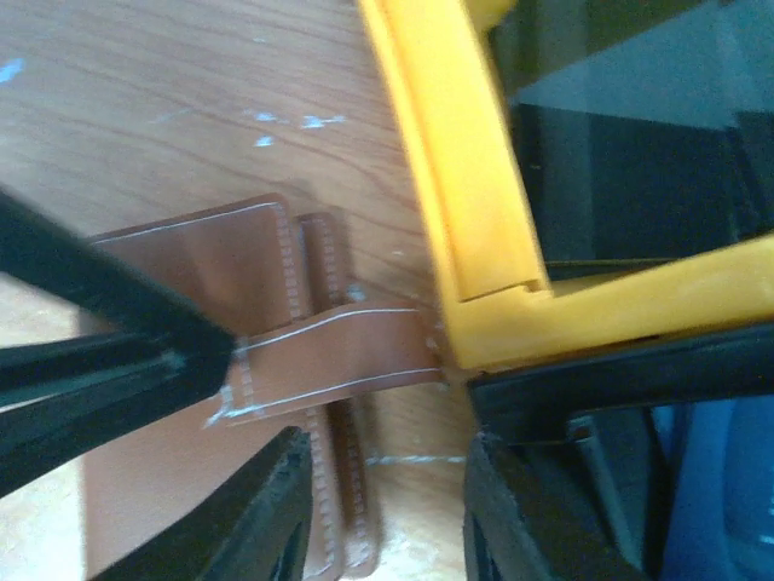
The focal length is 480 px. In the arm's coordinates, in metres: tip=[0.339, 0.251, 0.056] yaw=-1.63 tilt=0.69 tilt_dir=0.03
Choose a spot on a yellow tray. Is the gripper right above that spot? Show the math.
Yellow tray: at (509, 320)
Spot straight below the gripper: (406, 429)
Error right in the picture ≈ 0.024 m
Error up in the picture ≈ 0.025 m
Picture right, in the arm's axes = (cos(yaw), sin(yaw)) = (cos(-1.63), sin(-1.63)) = (-0.059, -0.998)
Picture up, in the arm's axes = (-sin(yaw), cos(yaw)) = (0.998, -0.059)
Move = error right · picture right + error up · picture up = 0.024 · (-0.059, -0.998) + 0.025 · (0.998, -0.059) = (0.024, -0.025) m
New position = tip + move = (0.339, 0.251) + (0.024, -0.025) = (0.363, 0.226) m
Distance to move = √(0.024² + (-0.025)²) = 0.035 m
Lined up (within 0.02 m)? 0.035 ≥ 0.02, so no
